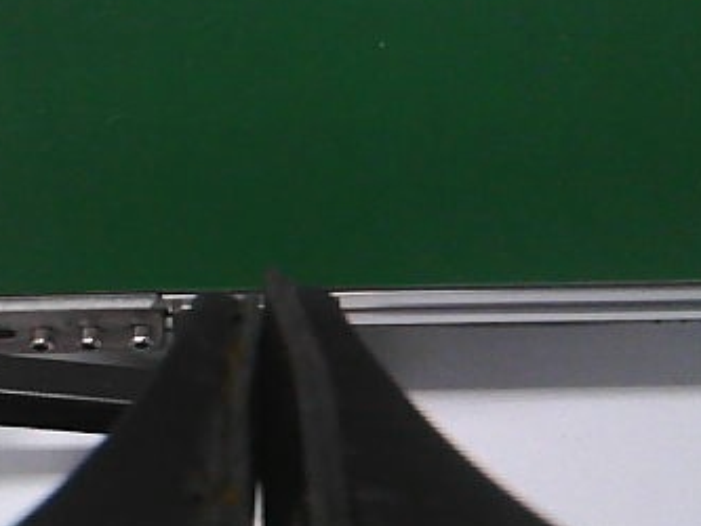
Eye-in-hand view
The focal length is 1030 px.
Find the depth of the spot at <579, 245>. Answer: 12.6 in
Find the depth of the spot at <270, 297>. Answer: 4.7 in
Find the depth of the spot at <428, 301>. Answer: 12.1 in
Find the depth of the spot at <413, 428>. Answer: 3.4 in
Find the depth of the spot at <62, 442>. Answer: 13.6 in
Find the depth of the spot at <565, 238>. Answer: 12.6 in
